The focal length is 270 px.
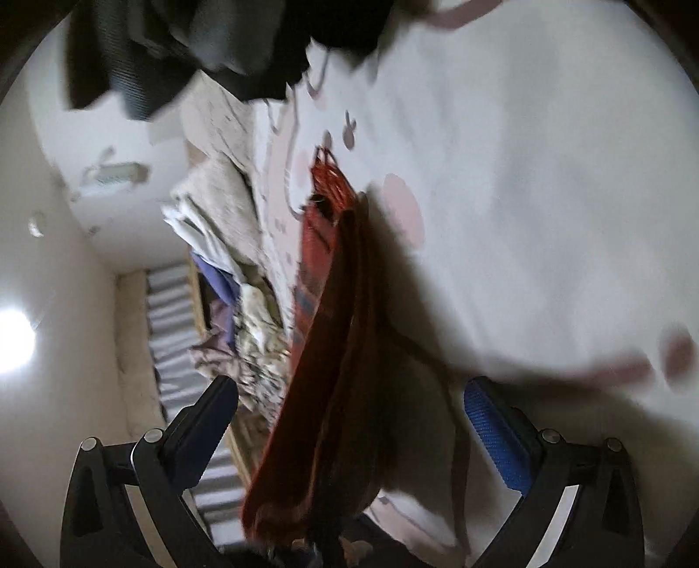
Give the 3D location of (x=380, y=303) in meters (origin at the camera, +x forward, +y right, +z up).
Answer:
(0.185, 0.020, -0.002)

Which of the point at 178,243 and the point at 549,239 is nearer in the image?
the point at 549,239

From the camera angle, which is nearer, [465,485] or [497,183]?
[497,183]

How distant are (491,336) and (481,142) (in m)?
0.077

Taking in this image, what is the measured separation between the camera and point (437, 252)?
0.122m

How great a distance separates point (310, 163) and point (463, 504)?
1.110 feet

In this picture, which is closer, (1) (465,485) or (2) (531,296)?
(2) (531,296)

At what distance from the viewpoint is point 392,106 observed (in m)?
0.118

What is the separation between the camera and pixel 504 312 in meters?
0.092

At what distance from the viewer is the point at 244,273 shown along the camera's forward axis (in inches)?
33.71

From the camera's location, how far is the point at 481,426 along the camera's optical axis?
85 millimetres

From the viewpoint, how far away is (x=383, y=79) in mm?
115

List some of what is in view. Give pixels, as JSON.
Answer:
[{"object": "scarf", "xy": [332, 350]}]

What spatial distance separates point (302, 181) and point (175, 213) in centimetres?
66.7

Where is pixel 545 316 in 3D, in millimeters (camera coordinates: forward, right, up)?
(75, 66, -6)

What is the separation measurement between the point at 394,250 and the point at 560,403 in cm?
12.0

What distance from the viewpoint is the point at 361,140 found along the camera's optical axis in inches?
6.22

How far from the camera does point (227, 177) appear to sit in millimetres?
651
